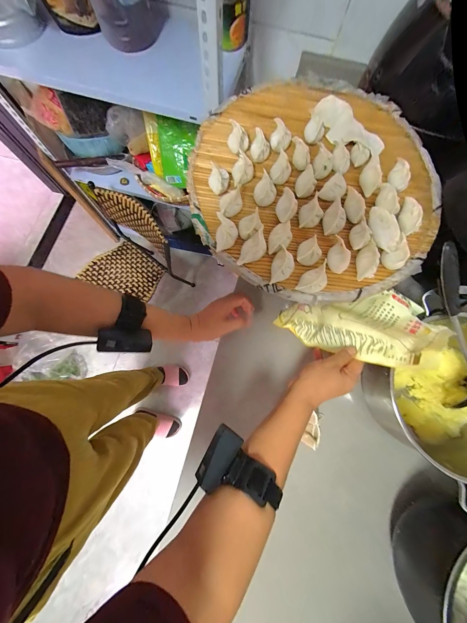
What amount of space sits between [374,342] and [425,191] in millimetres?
315

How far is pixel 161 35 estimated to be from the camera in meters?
0.60

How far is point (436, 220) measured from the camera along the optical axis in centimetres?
40.5

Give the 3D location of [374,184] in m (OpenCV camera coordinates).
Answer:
(0.248, -0.224, 0.395)

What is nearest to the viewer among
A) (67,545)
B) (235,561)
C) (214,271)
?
(235,561)

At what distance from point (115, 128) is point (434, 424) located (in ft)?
4.02

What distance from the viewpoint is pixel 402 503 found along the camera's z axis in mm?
416

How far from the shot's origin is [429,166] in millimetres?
429

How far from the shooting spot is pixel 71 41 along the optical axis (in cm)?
59.7

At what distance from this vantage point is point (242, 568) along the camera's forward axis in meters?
0.23

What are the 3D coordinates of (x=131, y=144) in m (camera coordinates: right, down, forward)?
(-0.370, -0.604, 0.813)

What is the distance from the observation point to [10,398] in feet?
1.34

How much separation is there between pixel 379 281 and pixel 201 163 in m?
0.38

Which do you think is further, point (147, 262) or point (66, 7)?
point (147, 262)

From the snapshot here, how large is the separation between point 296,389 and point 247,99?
1.804 feet

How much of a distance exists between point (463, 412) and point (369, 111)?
0.63 meters

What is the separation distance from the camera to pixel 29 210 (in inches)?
55.09

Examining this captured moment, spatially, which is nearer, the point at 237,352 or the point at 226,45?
the point at 237,352

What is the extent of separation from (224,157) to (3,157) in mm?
1906

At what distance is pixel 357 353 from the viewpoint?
355 mm

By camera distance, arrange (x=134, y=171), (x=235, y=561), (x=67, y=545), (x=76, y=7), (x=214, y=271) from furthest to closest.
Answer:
1. (x=214, y=271)
2. (x=134, y=171)
3. (x=76, y=7)
4. (x=67, y=545)
5. (x=235, y=561)

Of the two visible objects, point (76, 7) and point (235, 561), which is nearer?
point (235, 561)

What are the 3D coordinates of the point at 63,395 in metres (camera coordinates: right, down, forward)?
(-0.372, 0.184, 0.491)
